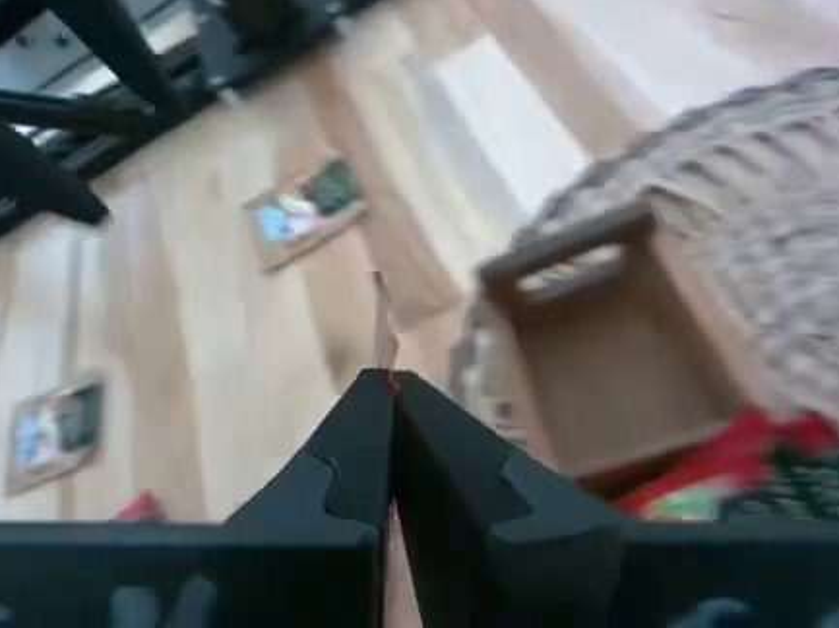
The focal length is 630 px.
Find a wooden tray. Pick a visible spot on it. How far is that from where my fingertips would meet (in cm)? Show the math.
Where the fingertips would meet: pixel (387, 390), depth ≈ 10.9 cm
Wooden tray: pixel (628, 386), depth ≈ 25.8 cm
Ahead = object depth - fingertip depth = 25.8 - 10.9 = 14.9 cm
Right of the fingertips ≈ 11.4 cm
Down from the fingertips ≈ 2.4 cm
Total distance = sqrt(ahead^2 + right^2 + down^2) = sqrt(14.9^2 + 11.4^2 + 2.4^2) = 18.9 cm
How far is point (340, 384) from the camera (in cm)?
33.4
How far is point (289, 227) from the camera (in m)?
0.406
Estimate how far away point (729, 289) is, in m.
0.264
